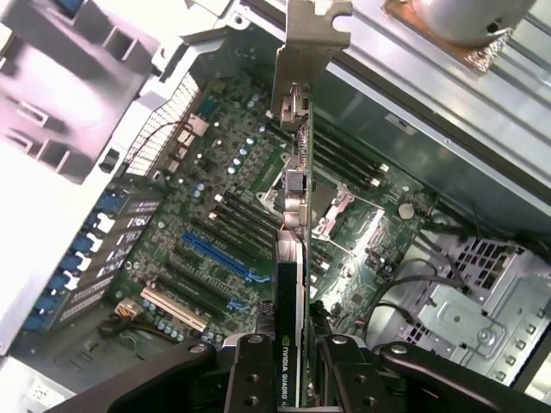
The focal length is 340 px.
[request] Which is closer: the point at (77, 17), the point at (102, 164)?
[reply] point at (102, 164)
[request] Tell me the distance from the viewpoint to the point at (459, 221). Use centimetres.
[reply] 43.0
[request] What's the distance to the point at (20, 261) from the camera position (centimetres)?
[reply] 42.2
[request] Find the depth of the point at (238, 221). Use centimetres.
[reply] 40.8
[request] How far away from the viewer does the point at (461, 207) sit (centimetres)?
[reply] 41.4
